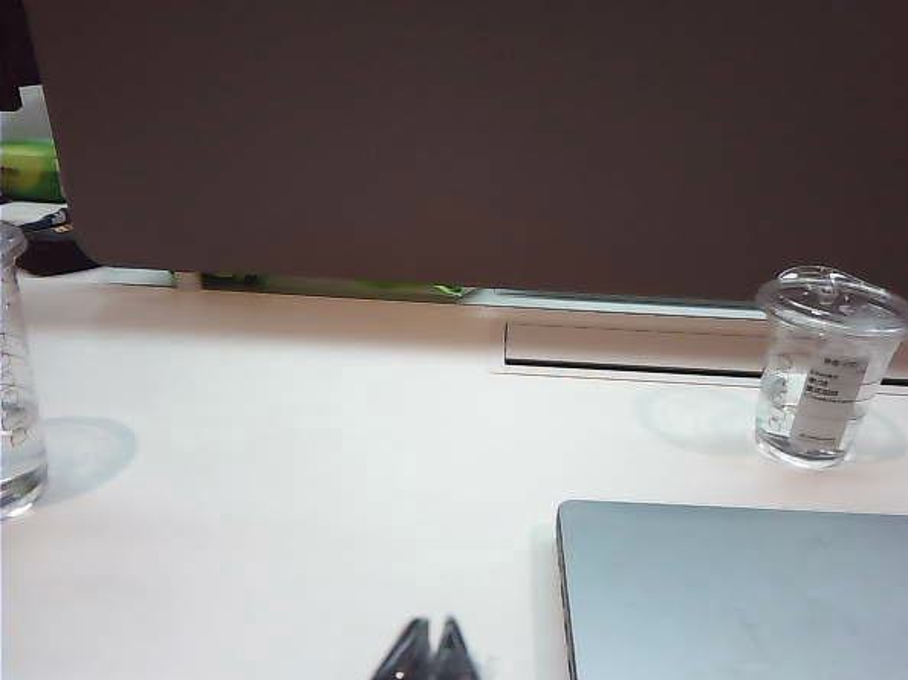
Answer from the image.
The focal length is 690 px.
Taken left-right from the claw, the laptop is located 12.5 centimetres to the right.
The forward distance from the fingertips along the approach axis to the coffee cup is 30.2 centimetres.
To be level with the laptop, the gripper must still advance 15.4 centimetres.
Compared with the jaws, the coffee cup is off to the right.
